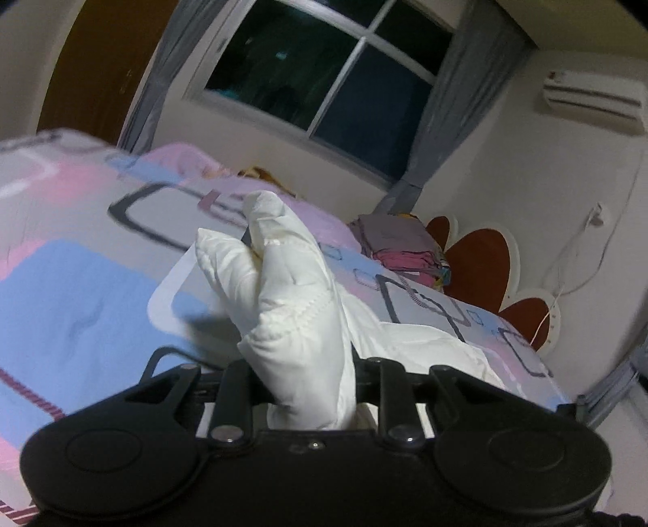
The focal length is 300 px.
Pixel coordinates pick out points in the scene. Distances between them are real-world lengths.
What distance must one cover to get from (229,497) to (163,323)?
0.267 m

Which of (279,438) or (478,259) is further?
(478,259)

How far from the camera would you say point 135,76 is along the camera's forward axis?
1.226 m

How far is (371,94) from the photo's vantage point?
1748mm

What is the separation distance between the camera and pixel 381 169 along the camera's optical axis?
200.7 centimetres

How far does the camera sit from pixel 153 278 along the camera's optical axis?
0.322m

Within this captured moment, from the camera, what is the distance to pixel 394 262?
5.281 ft

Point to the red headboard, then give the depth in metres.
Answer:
[478,264], 1.640 metres

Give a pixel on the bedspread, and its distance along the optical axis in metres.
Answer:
[81,284], 0.247 metres

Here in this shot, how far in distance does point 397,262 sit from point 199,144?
4.492ft

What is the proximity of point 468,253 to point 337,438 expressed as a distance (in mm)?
1916

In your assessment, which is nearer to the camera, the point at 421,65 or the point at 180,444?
the point at 180,444

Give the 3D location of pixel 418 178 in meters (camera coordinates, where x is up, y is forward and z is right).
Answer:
(0.700, 2.003, 0.682)

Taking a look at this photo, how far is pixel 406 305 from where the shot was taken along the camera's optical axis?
2.189ft

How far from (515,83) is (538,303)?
182.2cm

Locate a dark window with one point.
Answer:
(324,81)

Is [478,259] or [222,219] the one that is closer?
[222,219]

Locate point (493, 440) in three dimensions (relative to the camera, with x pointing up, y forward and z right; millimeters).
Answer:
(-38, 56, 40)

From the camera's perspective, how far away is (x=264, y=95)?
1630 mm

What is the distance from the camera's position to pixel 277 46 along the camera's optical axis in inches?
58.31
